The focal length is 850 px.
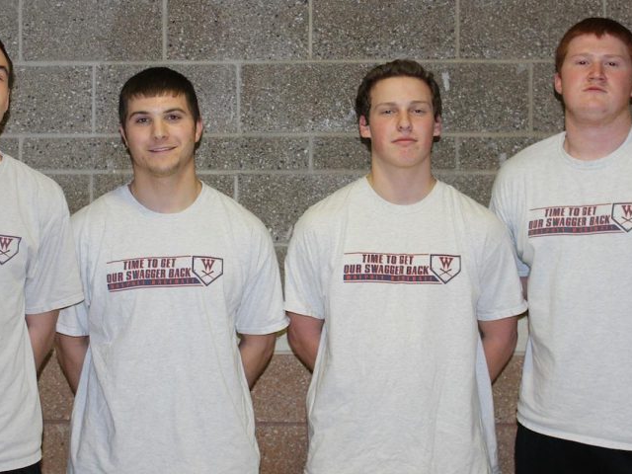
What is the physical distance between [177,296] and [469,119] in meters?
1.40

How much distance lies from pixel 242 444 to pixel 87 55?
165 cm

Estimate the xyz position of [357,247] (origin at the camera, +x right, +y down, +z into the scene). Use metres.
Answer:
(0.13, 0.03, 2.58)

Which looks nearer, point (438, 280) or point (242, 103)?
point (438, 280)

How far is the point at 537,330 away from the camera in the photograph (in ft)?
8.68

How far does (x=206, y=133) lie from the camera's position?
3.27 m

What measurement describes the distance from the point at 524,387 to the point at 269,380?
99 centimetres

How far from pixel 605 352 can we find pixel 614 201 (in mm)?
448

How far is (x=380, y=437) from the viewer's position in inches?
97.9

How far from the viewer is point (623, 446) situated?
253cm

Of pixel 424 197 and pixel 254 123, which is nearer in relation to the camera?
pixel 424 197

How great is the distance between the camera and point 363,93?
9.19 feet

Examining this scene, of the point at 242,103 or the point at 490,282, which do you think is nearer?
the point at 490,282

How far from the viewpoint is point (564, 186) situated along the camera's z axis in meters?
2.66

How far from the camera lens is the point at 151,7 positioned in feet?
10.6

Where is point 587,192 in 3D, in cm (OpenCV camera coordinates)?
(82, -14, 262)

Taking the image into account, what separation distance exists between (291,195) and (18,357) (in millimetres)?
1244

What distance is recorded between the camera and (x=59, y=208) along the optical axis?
256 cm

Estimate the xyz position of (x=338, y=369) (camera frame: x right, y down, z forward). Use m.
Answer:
(0.07, 0.39, 2.52)

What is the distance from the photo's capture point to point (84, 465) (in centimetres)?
249

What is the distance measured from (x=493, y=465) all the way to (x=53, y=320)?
1.43 metres
